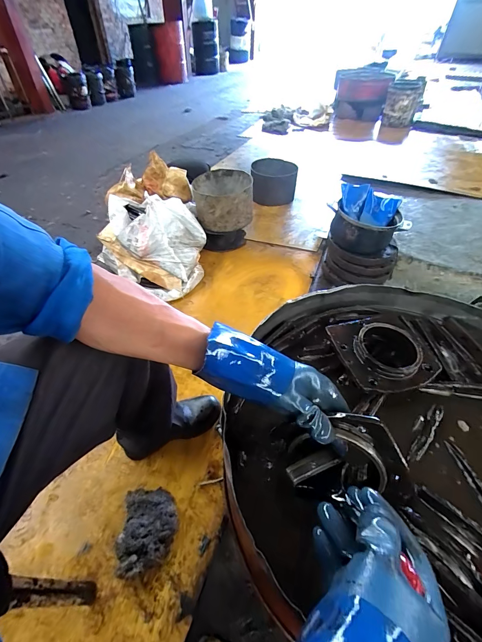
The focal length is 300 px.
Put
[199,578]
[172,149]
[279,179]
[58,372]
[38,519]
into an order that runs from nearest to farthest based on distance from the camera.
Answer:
[58,372] < [199,578] < [38,519] < [279,179] < [172,149]

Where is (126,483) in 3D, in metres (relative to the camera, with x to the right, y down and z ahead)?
(-0.296, 0.412, 0.769)

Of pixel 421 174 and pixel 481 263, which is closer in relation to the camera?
pixel 481 263

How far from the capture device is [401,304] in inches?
26.26

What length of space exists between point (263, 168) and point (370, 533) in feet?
6.202

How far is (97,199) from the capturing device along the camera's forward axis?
73.81 inches

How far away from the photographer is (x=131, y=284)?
0.395 m

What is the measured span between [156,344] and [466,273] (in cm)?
135.8

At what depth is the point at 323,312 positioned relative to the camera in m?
0.659

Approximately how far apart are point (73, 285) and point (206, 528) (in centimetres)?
64.4

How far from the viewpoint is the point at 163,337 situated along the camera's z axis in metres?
0.386

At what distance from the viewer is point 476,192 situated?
1881mm

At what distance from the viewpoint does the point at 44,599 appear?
49.0cm

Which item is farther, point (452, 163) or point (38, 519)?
point (452, 163)

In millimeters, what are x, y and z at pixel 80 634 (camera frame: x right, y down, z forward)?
(-312, 605, 589)

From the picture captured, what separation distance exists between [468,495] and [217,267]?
1.186 m

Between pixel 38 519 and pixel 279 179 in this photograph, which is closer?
pixel 38 519

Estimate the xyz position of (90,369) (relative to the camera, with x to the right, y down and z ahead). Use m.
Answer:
(-0.209, 0.066, 0.409)

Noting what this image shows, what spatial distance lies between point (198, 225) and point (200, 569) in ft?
4.013

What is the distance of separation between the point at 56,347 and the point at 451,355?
2.196 ft

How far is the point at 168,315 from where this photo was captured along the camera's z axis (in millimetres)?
393

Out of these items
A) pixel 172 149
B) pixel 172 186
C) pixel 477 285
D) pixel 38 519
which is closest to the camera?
pixel 38 519

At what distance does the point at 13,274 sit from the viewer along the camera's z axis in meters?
0.279
